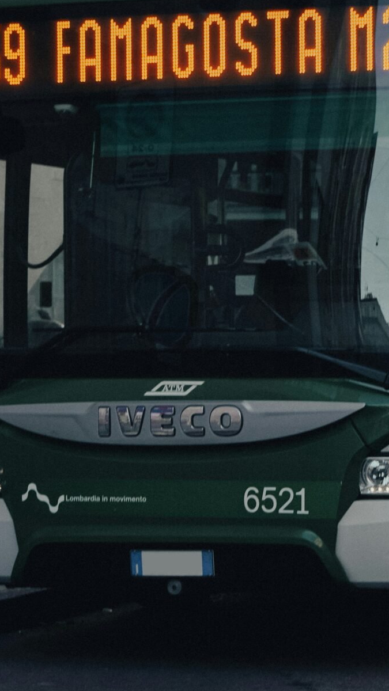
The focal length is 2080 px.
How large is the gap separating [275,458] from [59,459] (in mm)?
875

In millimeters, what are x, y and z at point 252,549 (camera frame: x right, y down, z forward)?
(219, 775, 7931)

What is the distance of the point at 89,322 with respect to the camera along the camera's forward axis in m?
8.10

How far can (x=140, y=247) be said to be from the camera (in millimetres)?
8056

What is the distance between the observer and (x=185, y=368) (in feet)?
26.1

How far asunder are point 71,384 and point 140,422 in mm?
323

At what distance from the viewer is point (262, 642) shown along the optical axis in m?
9.17

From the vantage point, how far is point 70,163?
8.19 metres

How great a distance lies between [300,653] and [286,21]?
8.74 feet

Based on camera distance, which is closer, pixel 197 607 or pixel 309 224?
pixel 309 224

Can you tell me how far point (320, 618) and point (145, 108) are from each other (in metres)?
3.08

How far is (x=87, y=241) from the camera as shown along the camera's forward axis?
8.12 metres

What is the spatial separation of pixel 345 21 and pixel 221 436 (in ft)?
5.46

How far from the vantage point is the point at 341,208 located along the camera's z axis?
7.81 meters

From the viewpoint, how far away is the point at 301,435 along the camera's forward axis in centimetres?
783

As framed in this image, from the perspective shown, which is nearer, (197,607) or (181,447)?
(181,447)

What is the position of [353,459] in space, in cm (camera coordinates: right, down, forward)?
(60, 43, 780)

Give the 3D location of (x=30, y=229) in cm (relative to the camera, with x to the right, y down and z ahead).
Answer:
(-65, -46, 820)

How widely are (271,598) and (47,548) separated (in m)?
2.73

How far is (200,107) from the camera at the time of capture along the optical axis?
8047 millimetres
